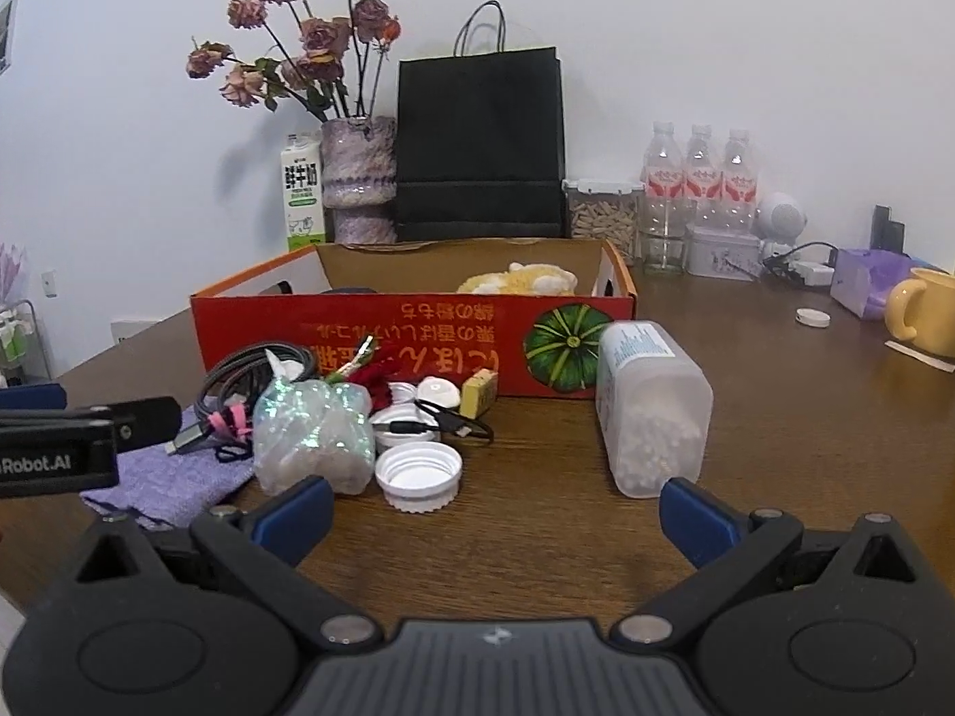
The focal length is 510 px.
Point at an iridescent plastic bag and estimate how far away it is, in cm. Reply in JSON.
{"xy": [311, 435], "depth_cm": 21.7}
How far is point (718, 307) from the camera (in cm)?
53.6
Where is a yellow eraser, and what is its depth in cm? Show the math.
Position in the image: (478, 393)
Edges: (475, 418), (481, 369)
Size in pixels = √((481 - 475)² + (418 - 369)²) = 49 px
Actual size ≈ 3.2 cm
Depth = focal length × actual size / size in pixels = 510 × 3.2 / 49 = 33.3 cm
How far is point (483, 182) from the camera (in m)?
0.724
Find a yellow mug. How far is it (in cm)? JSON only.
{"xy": [933, 312], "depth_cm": 38.9}
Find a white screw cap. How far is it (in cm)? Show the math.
Position in the image: (418, 474)
Edges: (376, 481), (462, 472)
Size in pixels = √((462 - 376)² + (481 - 472)²) = 86 px
Actual size ≈ 4.1 cm
Depth = focal length × actual size / size in pixels = 510 × 4.1 / 86 = 24.3 cm
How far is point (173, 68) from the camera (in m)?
0.849
